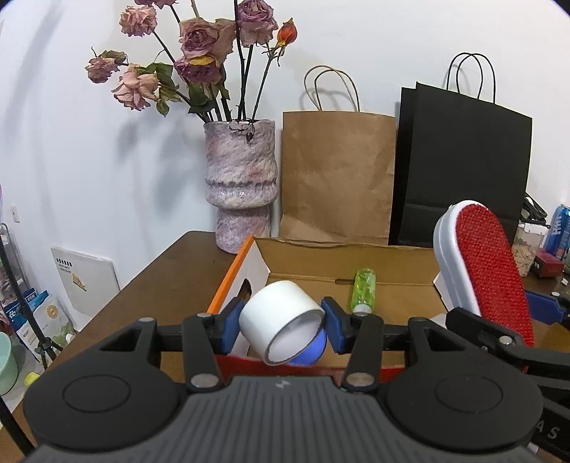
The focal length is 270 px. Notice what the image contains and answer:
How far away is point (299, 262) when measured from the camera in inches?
15.96

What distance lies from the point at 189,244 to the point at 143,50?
19.18 inches

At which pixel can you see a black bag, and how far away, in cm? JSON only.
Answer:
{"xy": [463, 167], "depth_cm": 35.1}

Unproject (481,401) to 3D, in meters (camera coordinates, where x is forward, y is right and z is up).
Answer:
(0.040, 0.046, -0.039)

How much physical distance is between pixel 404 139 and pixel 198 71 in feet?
1.118

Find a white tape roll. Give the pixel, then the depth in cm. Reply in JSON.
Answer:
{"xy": [281, 320], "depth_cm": 12.1}

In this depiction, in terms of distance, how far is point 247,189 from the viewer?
1.399ft

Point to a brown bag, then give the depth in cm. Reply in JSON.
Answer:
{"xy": [338, 177], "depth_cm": 44.2}

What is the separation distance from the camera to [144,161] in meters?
0.572

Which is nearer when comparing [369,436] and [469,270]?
[369,436]

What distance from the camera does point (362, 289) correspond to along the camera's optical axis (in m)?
0.344

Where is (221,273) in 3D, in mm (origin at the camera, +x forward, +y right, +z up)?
(429, -104, -59)

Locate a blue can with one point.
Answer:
(560, 228)

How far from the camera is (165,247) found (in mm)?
662

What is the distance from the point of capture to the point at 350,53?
15.89 inches

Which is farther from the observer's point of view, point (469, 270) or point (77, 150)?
point (77, 150)

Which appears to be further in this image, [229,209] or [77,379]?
[229,209]

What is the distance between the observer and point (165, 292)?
372 millimetres

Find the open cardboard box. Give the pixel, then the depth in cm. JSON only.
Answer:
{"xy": [391, 281], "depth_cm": 40.2}

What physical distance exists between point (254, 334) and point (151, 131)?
59.1 centimetres

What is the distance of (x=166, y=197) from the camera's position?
60.0cm

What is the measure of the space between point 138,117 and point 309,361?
63.0cm
